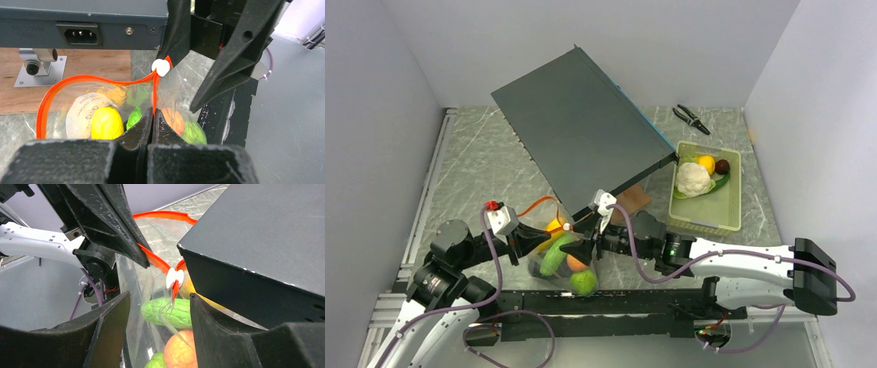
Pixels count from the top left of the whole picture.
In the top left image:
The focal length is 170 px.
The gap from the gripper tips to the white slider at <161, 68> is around 2in.
